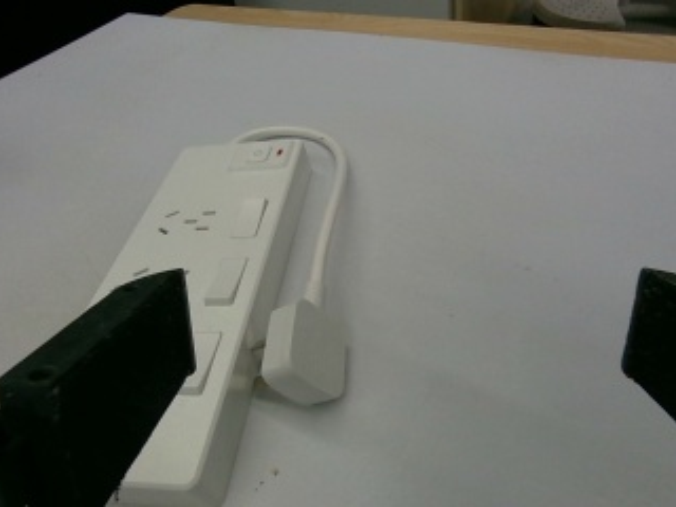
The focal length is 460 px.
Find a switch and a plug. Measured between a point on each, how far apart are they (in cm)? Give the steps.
Switch: at (229, 269), depth ≈ 22.4 cm
Plug: at (305, 353), depth ≈ 18.2 cm
Gap across the image ≈ 5.3 cm
Depth gap = 22.4 − 18.2 = 4.2 cm
Total distance = √(gap across the image² + depth gap²) = √(5.3² + 4.2²) = 6.8 cm
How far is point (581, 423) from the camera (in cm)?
17.4
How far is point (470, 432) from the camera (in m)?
0.18
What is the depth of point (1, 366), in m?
0.23
